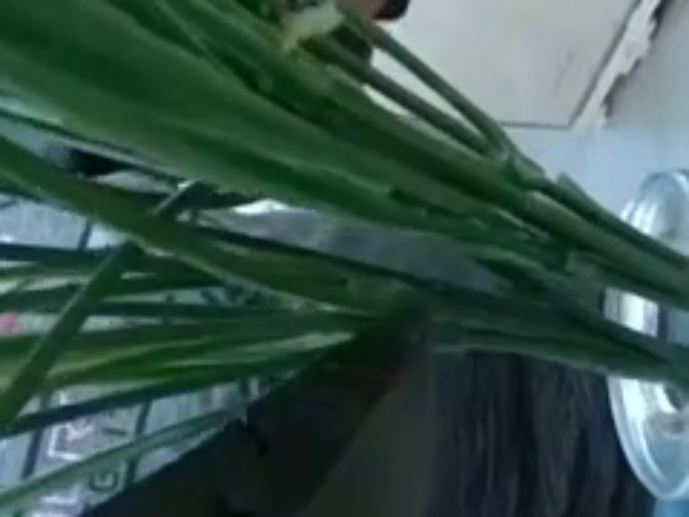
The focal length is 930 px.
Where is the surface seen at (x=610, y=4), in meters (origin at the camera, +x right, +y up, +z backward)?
(0.809, 0.773, -2.682)

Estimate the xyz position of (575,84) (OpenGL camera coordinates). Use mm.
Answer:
(789, 590, -3038)

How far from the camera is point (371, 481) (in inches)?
3.08

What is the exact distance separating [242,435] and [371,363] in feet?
0.056

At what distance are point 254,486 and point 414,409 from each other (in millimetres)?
29

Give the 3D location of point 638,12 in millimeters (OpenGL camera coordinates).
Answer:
(897, 747, -2671)

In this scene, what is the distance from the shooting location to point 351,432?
0.074m

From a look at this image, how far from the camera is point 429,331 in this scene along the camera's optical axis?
0.103 meters

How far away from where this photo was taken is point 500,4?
2.746 m

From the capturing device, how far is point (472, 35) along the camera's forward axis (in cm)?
288.4

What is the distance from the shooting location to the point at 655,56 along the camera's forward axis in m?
2.650

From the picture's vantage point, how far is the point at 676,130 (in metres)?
2.481

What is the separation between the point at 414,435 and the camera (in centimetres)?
9.3

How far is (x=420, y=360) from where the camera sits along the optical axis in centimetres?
9.2
